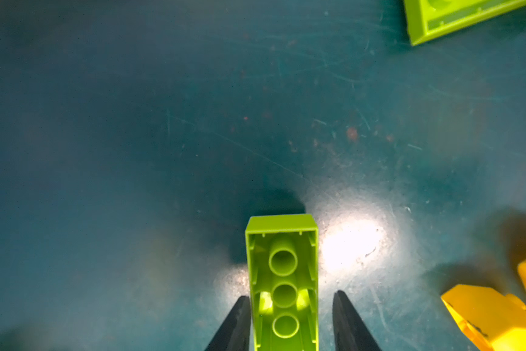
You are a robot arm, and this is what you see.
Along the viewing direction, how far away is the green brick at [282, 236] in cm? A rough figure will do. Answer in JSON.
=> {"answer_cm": 10}
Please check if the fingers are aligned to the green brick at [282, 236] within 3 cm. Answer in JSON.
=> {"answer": true}
